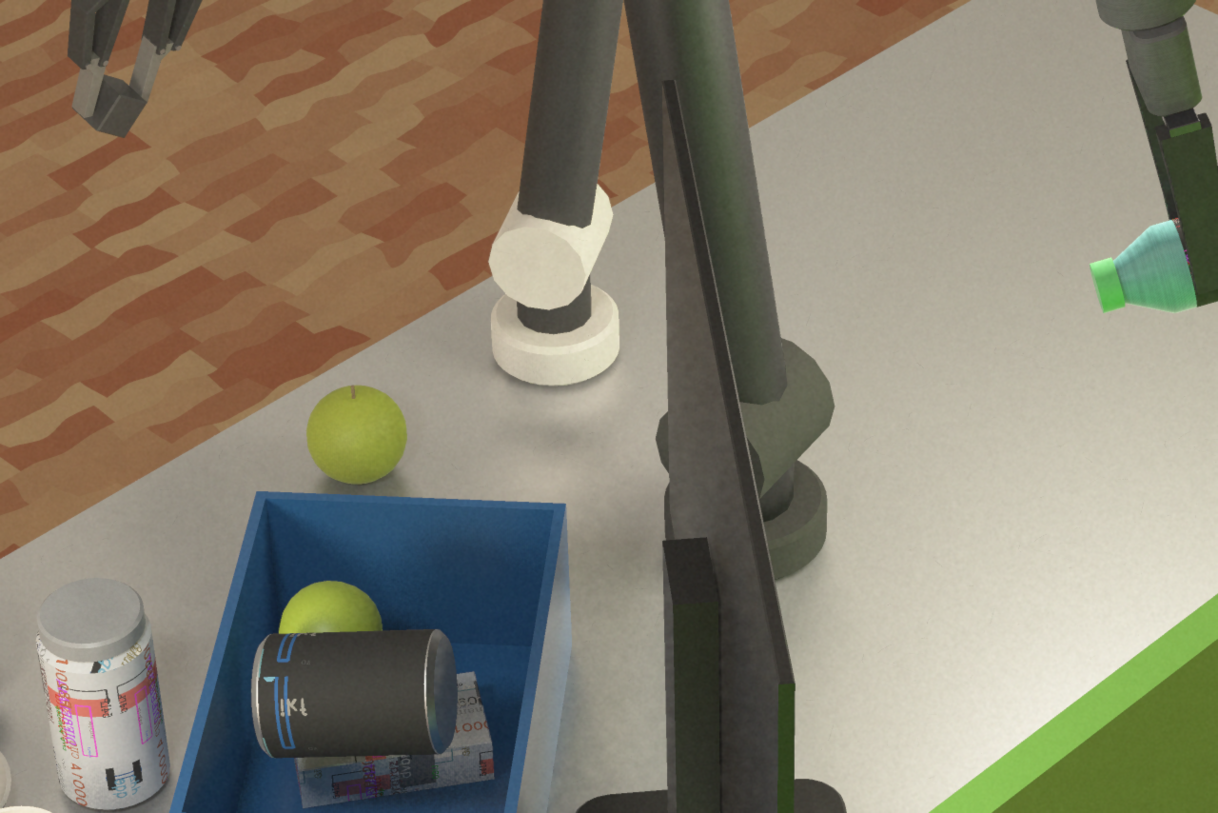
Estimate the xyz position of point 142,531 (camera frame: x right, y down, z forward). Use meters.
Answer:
(-0.321, 0.086, 2.410)

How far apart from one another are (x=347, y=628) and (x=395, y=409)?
327mm

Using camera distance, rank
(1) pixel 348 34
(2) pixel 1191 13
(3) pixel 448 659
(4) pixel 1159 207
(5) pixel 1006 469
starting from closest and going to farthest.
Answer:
(3) pixel 448 659, (5) pixel 1006 469, (4) pixel 1159 207, (2) pixel 1191 13, (1) pixel 348 34

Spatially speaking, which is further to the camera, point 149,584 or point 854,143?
point 854,143

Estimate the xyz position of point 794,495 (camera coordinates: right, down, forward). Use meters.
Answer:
(0.125, 0.060, 2.369)

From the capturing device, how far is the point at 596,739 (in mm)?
2236

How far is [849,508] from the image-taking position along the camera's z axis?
241.1cm

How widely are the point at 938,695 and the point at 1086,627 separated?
0.12 metres

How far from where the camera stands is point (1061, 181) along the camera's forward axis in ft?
8.92

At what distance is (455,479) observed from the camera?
2447 mm

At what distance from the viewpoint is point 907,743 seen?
2225 millimetres

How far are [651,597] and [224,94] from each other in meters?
1.93

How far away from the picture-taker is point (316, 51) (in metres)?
4.21

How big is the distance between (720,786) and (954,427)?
0.54 meters

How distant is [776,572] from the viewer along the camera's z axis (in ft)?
7.70

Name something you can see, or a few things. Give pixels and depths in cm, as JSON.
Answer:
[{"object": "jar", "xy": [102, 693], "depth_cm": 212.9}, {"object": "bottle", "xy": [1150, 274], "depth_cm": 202.3}]

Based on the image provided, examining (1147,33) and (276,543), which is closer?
(1147,33)

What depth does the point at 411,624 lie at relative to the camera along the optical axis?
7.547 feet
